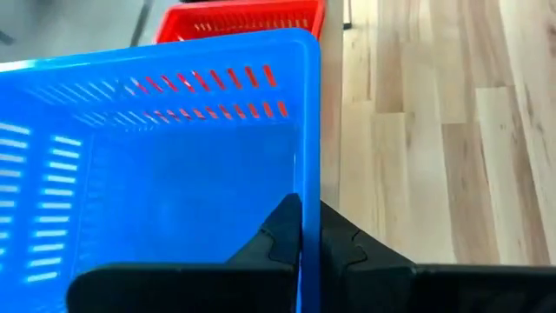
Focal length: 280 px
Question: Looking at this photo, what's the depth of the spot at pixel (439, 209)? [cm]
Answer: around 33.7 cm

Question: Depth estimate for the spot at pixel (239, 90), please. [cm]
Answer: around 14.6 cm

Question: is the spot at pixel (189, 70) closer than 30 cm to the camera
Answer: yes

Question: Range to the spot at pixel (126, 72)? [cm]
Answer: around 13.8 cm

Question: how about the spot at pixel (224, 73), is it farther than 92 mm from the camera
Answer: yes

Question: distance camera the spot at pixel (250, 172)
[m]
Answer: around 0.168 m

